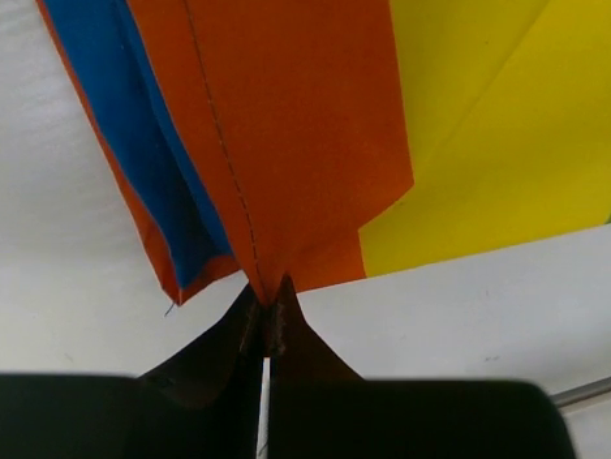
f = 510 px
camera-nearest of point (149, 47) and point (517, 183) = point (149, 47)
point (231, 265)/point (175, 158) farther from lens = point (231, 265)
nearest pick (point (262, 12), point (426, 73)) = point (262, 12)
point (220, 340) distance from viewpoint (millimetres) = 95
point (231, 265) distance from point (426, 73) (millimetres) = 77
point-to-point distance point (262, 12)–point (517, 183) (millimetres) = 103
